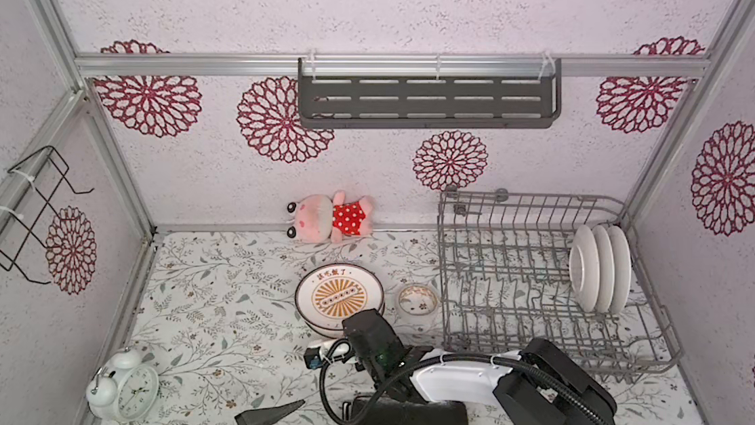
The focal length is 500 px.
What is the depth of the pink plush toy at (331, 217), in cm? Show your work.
Endpoints: (289, 217), (373, 217)
Physical span ≈ 19.7 cm
Span in pixels = 373 − 289 = 84 px
Depth = focal length × physical span ÷ span in pixels = 500 × 19.7 ÷ 84 = 117.3 cm
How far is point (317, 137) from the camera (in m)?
1.094
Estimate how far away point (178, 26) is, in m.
0.905
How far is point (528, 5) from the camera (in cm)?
88.6
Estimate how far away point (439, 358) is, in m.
0.675
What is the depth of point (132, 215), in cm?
121.2
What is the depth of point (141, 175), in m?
1.152
